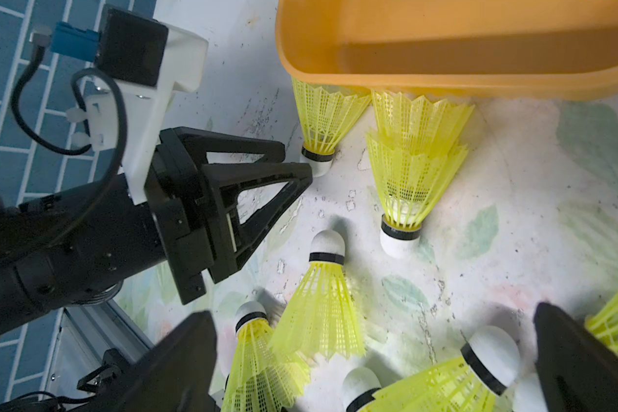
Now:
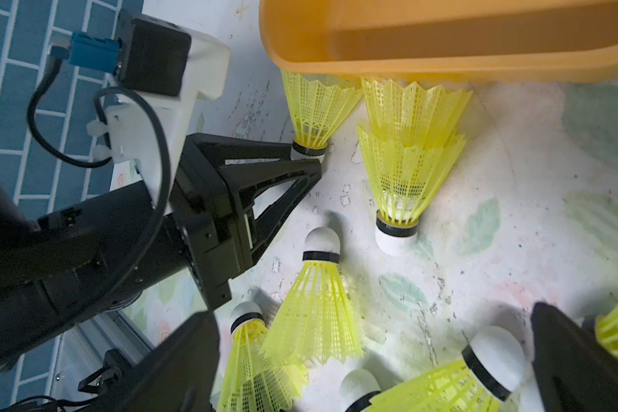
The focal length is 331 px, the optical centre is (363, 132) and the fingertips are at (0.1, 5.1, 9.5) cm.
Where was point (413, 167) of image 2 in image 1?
[418, 174]
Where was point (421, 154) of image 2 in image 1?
[427, 162]
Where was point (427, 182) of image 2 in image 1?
[431, 188]
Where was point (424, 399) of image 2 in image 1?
[424, 393]
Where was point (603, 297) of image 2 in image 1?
[592, 300]
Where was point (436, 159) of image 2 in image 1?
[440, 167]
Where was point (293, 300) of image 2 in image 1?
[298, 300]
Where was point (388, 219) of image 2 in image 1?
[392, 223]
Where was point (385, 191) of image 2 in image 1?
[391, 196]
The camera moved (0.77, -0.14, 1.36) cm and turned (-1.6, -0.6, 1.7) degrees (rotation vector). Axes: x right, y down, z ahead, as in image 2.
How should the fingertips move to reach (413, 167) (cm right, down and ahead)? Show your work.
Match in image 1: (418, 174)
Lens distortion: small
Without the rotation = (418, 174) rotated by (1.6, 0.6, -1.7) degrees = (422, 163)
Parallax in x = 422 − 413 = 9 px, too small to triangulate
Depth by eye ≈ 17.5 cm
Right of the camera ≈ 2.6 cm
Down from the camera ≈ 1.7 cm
Offset = (right, down, depth) − fingertips = (2.6, 1.7, 17.5) − (0.1, 5.1, 9.5) = (2.5, -3.4, 8.0) cm
Between the fingers? no
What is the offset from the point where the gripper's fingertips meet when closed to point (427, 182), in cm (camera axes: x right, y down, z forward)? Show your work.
Match in image 1: (431, 188)
Lens distortion: small
Without the rotation = (431, 188) rotated by (1.6, 0.6, -1.7) degrees = (436, 177)
Parallax in x = 436 − 427 = 9 px, too small to triangulate
Depth by eye ≈ 17.9 cm
Right of the camera ≈ 3.5 cm
Down from the camera ≈ 2.5 cm
Offset = (right, down, depth) − fingertips = (3.5, 2.5, 17.9) − (0.1, 5.1, 9.5) = (3.4, -2.6, 8.4) cm
Between the fingers? no
